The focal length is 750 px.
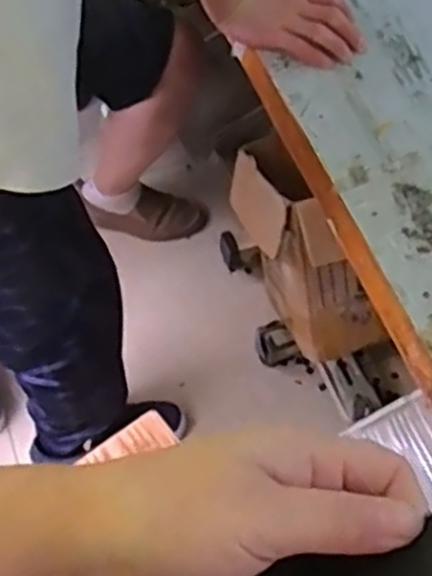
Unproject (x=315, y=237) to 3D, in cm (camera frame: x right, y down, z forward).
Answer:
(15.1, -7.6, 112.7)

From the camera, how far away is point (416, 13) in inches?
33.23

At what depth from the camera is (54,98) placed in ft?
1.976

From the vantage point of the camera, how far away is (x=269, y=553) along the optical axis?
230 millimetres

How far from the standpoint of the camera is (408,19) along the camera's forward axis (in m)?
0.839

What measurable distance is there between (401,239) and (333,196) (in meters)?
0.081

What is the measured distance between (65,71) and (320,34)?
0.300m

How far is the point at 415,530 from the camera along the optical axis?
0.238 metres

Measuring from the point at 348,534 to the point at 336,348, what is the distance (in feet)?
3.481

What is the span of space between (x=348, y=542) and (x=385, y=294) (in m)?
0.457

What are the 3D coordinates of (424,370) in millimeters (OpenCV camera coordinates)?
(176, 69, 632)

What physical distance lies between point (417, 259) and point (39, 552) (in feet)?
1.658

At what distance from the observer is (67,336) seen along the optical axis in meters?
0.949

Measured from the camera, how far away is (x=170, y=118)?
125.5 centimetres

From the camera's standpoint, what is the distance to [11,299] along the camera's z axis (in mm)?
794

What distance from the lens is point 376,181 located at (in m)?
0.713

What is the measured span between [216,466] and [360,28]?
0.664 m

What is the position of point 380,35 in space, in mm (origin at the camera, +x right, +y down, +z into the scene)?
(181, -276, 813)
